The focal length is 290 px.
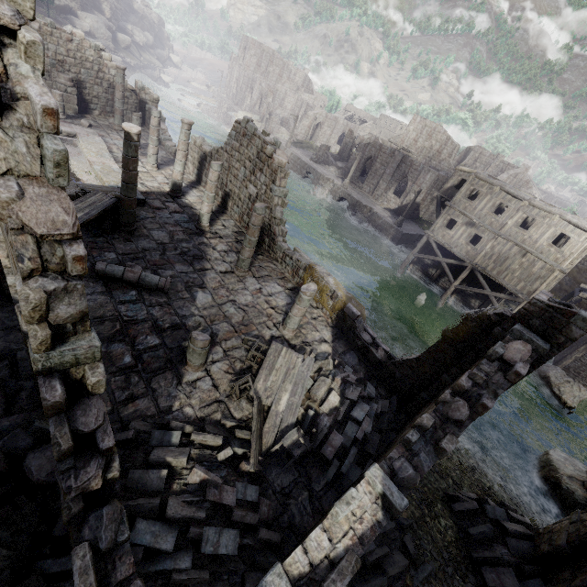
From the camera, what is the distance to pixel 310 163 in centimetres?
4503

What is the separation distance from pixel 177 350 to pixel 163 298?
233 centimetres

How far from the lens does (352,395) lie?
901 centimetres

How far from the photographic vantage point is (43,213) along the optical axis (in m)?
3.34

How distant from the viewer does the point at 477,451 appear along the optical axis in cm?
1374

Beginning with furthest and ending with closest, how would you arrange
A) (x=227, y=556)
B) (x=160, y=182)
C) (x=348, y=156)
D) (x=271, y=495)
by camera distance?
(x=348, y=156) > (x=160, y=182) > (x=271, y=495) > (x=227, y=556)

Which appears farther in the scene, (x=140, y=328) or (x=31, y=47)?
(x=140, y=328)

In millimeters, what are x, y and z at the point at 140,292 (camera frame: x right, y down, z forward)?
(-5162, -47, 9922)

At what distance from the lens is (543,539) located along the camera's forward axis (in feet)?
28.9

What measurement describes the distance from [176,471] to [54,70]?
26134mm

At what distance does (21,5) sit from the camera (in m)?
3.59

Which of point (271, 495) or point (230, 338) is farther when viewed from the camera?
point (230, 338)

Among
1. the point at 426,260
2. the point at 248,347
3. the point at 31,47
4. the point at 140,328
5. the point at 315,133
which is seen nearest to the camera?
the point at 31,47

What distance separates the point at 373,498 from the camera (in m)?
5.31

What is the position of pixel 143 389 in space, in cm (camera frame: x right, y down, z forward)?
(-380, 243, 744)

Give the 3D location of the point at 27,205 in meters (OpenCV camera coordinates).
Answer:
(-2.98, -0.98, 3.29)

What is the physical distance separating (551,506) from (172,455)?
16308 mm

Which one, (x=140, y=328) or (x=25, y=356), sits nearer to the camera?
(x=25, y=356)

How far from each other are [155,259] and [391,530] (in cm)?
1171

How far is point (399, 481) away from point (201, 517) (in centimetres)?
384

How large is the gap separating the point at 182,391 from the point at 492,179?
2670cm

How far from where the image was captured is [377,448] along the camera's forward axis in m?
8.34

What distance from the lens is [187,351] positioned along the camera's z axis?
826 cm
